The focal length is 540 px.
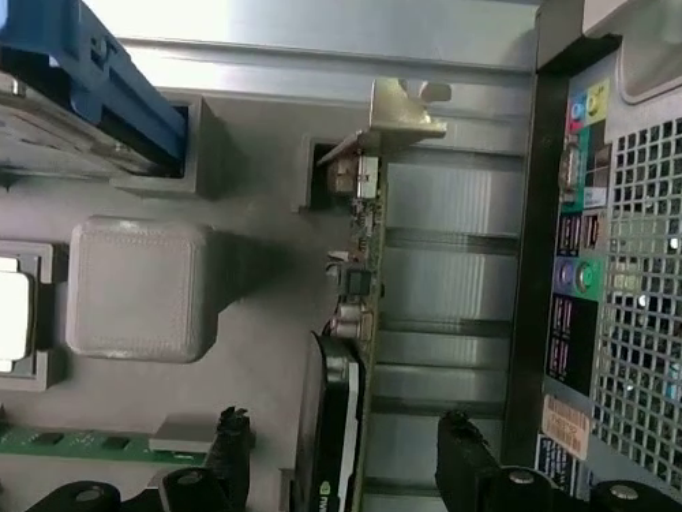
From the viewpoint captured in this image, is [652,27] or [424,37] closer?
[652,27]

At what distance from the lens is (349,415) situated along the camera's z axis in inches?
6.79

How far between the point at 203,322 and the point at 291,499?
0.147m

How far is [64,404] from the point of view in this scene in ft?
0.786

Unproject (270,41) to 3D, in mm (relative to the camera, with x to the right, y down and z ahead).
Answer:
(-33, -100, 250)

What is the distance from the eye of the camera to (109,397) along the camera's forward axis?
241 mm

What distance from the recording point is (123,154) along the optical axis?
167 mm

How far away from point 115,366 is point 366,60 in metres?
0.183

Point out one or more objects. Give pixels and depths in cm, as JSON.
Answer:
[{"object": "thin dark green gpu", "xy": [333, 440], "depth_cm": 17.3}]

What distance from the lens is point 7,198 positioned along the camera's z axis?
23.5cm

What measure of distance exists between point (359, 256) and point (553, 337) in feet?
0.345

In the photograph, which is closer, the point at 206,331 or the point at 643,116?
the point at 206,331

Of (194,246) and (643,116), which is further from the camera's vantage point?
(643,116)

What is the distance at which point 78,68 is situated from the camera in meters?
0.109

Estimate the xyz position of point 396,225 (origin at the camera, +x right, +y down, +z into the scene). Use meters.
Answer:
(0.026, -0.014, 0.256)

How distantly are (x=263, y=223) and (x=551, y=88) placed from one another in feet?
0.463

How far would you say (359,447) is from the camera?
6.82 inches

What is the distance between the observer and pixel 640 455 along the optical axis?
17.8cm
